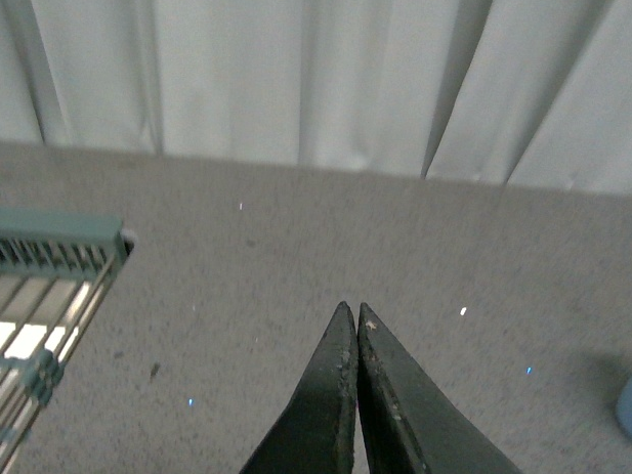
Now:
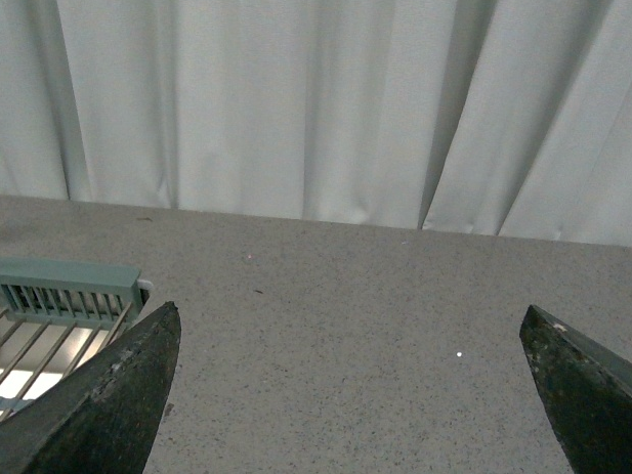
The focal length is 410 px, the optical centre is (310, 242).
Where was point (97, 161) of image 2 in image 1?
[72, 100]
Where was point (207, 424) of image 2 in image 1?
[196, 385]
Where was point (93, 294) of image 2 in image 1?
[74, 246]
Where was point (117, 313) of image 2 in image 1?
[100, 266]
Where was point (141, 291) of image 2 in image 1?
[125, 242]
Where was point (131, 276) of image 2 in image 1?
[114, 227]
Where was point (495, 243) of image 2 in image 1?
[503, 193]
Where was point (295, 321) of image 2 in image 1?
[290, 276]
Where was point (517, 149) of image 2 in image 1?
[534, 89]
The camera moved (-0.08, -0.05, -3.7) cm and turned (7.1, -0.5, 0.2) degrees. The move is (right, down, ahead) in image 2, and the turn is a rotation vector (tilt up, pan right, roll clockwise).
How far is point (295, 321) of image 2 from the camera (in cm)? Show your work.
Same point in image 1: (290, 276)
Lens distortion: small
With the camera's turn undone = (290, 276) rotated by (-7.1, 0.5, -0.2) degrees = (293, 328)
Disparity in y = 328 - 321 = 7 px, too small to triangulate
Depth: about 47.8 cm
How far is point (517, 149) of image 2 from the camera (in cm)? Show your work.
Same point in image 1: (534, 89)
Lens distortion: small
With the camera's turn undone = (534, 89) rotated by (-7.1, 0.5, -0.2) degrees = (530, 143)
Disparity in x = 530 - 517 = 13 px
Pixels from centre = 530 - 310 = 220 px
Depth = (focal length * move right - pixels from centre * move ahead) / disparity = (410 * (-0.08) - 220 * (-3.7)) / 13 = (-32.8 - (-814)) / 13 = 781.2 / 13 = 60.1 cm
